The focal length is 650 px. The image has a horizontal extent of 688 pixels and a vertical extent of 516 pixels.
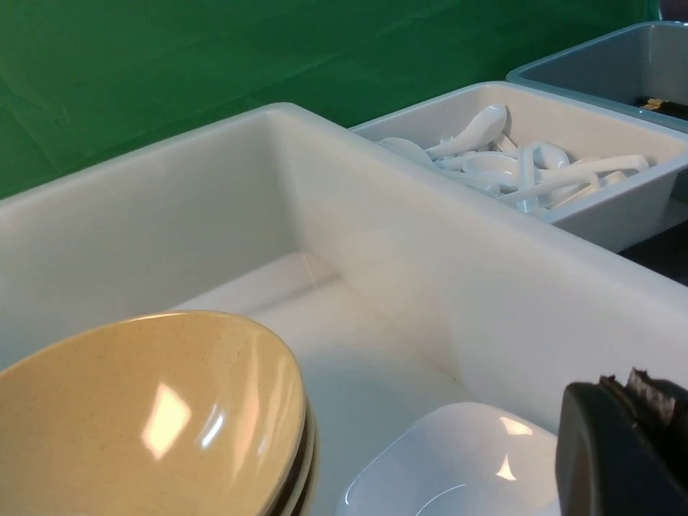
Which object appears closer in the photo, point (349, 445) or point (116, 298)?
point (349, 445)

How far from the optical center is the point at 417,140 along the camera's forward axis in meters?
0.690

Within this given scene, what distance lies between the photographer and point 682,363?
0.848ft

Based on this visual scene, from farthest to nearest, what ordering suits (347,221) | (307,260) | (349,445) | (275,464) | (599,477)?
(307,260) → (347,221) → (349,445) → (275,464) → (599,477)

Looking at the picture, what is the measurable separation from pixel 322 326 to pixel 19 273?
0.836ft

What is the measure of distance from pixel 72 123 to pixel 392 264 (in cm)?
30.6

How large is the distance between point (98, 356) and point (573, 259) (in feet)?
0.929

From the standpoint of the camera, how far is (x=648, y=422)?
100 millimetres

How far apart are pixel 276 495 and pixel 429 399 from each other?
7.23 inches

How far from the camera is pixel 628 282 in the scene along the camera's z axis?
0.919 feet

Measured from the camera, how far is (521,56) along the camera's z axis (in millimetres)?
731

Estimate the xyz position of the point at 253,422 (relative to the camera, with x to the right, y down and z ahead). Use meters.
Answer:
(-0.050, 0.091, 0.359)

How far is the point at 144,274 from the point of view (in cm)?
59.7

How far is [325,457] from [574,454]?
34.1cm

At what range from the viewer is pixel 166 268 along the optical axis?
604mm

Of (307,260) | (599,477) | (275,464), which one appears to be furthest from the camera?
(307,260)

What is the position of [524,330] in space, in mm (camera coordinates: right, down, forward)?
(99, 40, 350)

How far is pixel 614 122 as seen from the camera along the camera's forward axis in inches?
21.91

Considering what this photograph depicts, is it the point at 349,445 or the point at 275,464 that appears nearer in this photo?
the point at 275,464

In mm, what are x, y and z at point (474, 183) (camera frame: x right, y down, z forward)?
(119, -68, 587)

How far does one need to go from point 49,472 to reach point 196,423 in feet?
0.282

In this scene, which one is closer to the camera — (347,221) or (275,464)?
(275,464)

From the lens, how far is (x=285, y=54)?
2.032 feet
